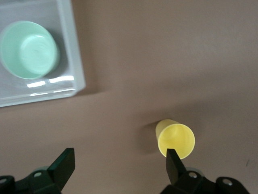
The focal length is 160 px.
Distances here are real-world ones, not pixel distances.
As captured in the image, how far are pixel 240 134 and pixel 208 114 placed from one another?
0.335ft

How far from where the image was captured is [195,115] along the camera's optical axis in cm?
39.5

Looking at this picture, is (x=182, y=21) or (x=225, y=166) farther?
(x=225, y=166)

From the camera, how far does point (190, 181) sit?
0.098m

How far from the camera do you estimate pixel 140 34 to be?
0.370 m

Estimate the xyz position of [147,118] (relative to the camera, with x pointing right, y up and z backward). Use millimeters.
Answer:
(43, -50, -394)

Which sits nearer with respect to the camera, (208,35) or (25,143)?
(208,35)

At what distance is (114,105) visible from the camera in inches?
15.29

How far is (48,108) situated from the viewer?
38.7cm

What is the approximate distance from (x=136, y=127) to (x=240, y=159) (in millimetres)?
291

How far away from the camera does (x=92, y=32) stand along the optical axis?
367 millimetres

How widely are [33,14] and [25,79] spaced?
0.154 meters

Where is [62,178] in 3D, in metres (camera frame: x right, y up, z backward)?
(-0.055, -0.064, -0.125)

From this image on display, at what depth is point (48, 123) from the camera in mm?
392

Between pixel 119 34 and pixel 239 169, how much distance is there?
467mm

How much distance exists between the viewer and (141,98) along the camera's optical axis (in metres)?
0.387

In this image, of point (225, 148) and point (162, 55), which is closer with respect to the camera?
point (162, 55)

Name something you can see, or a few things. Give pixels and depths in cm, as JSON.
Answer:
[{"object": "cup", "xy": [176, 140], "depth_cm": 37.6}]
